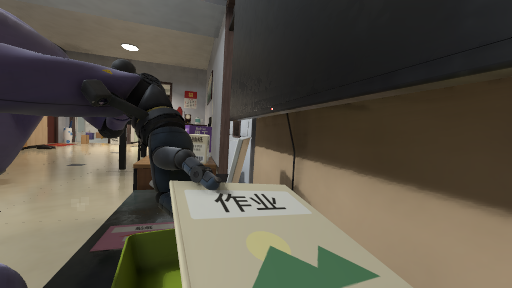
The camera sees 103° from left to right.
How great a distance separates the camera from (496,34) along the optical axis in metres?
0.122

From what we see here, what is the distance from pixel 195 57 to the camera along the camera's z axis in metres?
6.121

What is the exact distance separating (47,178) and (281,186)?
3132mm

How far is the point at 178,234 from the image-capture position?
0.136 meters

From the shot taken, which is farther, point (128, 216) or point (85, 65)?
point (128, 216)

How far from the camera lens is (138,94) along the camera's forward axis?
28.8 cm

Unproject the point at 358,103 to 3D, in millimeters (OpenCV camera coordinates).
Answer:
(206, -82, 414)

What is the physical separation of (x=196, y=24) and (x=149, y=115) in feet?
12.807

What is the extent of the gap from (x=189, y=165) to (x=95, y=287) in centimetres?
36.7

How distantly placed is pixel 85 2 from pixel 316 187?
4287mm

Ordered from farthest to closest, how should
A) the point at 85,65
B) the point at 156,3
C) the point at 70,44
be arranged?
1. the point at 70,44
2. the point at 156,3
3. the point at 85,65

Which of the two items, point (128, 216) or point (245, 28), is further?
point (245, 28)

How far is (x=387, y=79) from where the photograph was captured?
0.191 m

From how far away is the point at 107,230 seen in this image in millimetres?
576

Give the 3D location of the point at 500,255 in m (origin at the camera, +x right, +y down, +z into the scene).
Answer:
(0.259, 0.118, 0.218)

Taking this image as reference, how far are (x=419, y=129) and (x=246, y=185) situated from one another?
266mm

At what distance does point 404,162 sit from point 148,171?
3.323 feet

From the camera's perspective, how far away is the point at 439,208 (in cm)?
27.2

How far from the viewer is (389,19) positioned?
190 mm

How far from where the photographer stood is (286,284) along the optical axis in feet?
0.385

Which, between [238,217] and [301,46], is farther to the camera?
[301,46]

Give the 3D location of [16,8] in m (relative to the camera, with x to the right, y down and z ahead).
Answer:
(-4.620, -2.614, 3.960)

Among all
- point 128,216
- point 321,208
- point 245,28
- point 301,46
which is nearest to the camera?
point 301,46
